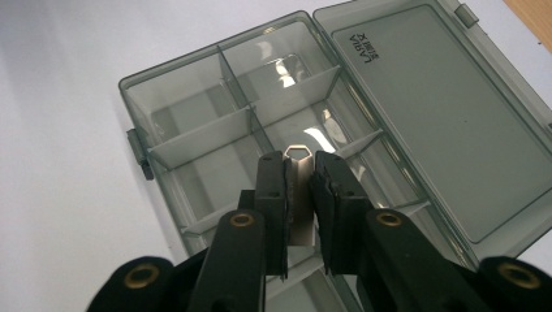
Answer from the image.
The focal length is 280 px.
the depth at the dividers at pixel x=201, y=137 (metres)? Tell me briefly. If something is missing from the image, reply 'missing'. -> Approximately 0.171 meters.
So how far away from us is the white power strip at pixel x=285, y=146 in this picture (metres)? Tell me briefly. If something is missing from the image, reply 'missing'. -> missing
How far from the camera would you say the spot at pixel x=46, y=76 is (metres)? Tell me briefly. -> About 0.211 meters from the camera.
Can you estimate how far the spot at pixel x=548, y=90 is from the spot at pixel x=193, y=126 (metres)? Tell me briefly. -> Just about 0.283 meters.
